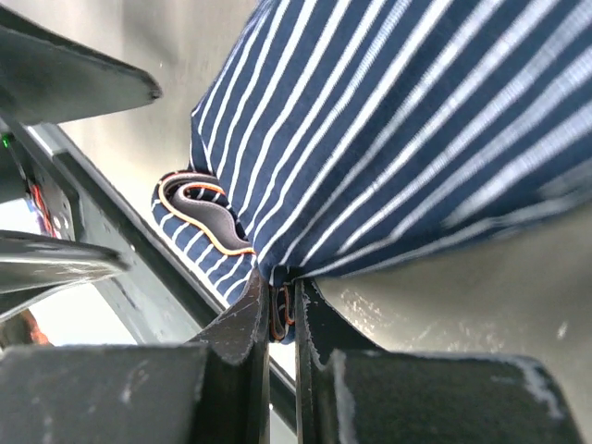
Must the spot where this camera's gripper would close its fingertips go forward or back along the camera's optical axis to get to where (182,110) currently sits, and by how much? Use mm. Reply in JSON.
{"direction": "forward", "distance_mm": 19}

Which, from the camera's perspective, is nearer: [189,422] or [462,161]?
[189,422]

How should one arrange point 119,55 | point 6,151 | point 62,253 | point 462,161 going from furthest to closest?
point 6,151 > point 119,55 > point 62,253 > point 462,161

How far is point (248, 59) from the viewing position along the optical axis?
0.367ft

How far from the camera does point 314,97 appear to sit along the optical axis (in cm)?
10.3

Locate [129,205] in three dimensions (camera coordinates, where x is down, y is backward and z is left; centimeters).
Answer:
(-1.4, -26.3, 12.1)

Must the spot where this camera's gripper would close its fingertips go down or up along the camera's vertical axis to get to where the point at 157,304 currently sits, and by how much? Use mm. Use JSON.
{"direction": "down", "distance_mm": 40}

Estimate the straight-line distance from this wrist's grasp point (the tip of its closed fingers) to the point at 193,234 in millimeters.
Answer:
42

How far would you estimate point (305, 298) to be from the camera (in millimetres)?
107

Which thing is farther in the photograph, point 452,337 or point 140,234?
point 140,234

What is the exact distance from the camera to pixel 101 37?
0.192 meters

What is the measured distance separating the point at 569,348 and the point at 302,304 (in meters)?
0.073

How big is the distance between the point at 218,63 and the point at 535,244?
125mm

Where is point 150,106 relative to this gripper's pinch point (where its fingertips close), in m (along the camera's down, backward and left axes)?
(-0.081, -0.036, 0.071)

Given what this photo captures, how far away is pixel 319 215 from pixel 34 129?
1.101ft

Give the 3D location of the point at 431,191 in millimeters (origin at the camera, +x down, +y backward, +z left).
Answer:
(-9, -94, -35)

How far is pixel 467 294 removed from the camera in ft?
0.360

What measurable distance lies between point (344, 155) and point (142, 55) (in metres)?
0.129

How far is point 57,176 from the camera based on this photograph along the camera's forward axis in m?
0.311

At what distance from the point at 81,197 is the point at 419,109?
0.300 meters

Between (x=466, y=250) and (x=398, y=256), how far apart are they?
19 millimetres

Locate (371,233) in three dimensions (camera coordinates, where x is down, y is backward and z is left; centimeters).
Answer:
(0.2, -10.6, -2.2)

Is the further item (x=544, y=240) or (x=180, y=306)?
(x=180, y=306)

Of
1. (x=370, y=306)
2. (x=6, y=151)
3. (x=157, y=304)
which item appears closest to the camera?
(x=370, y=306)

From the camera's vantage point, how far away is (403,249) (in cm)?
10.7

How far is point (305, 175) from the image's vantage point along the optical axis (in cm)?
11.0

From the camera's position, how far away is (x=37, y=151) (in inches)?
12.75
